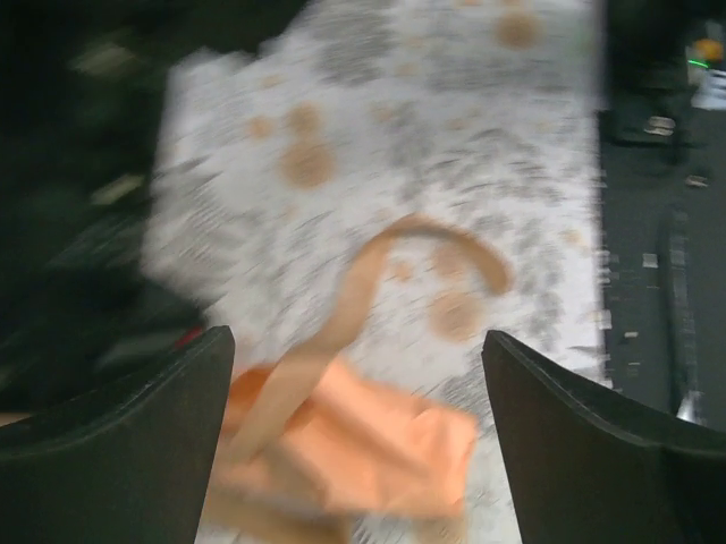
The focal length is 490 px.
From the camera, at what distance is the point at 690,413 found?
34.0cm

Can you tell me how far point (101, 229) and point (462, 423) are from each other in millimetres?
257

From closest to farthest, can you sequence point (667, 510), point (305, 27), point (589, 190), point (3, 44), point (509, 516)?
1. point (667, 510)
2. point (3, 44)
3. point (509, 516)
4. point (589, 190)
5. point (305, 27)

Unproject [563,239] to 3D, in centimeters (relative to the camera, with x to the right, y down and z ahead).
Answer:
(15.6, -2.5, 37.9)

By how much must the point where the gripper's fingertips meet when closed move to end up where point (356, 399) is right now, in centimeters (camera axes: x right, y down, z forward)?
(-0.3, 5.4, 13.4)

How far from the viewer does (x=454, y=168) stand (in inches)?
15.69

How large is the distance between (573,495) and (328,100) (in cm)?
39.0

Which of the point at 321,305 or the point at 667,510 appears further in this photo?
the point at 321,305

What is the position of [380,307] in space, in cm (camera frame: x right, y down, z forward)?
(1.4, 2.7, 37.3)

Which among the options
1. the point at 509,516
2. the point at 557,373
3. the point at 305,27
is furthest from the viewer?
the point at 305,27

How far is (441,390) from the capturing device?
0.35m

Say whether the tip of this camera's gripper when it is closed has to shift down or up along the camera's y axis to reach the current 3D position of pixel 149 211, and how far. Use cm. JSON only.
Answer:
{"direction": "up", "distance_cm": 4.1}

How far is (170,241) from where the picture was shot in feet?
1.29

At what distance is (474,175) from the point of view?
39.6 centimetres

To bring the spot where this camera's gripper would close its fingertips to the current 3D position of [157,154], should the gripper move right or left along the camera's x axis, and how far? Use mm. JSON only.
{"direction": "left", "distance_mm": 66}

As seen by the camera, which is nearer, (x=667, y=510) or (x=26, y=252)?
(x=667, y=510)

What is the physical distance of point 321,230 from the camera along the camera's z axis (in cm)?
39.1

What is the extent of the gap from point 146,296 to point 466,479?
26.1 centimetres

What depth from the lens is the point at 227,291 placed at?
0.38 meters

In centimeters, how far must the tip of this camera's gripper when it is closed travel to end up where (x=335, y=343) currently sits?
22.2

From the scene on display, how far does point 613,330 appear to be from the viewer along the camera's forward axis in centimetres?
35.9

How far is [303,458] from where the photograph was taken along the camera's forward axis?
11.35 inches

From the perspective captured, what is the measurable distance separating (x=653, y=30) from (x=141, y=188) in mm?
417

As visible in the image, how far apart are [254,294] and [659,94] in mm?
368

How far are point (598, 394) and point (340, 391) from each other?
0.20 meters

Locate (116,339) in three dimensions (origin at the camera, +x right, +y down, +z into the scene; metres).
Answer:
(-0.082, 0.023, 0.163)

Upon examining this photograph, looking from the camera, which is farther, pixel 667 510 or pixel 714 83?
pixel 714 83
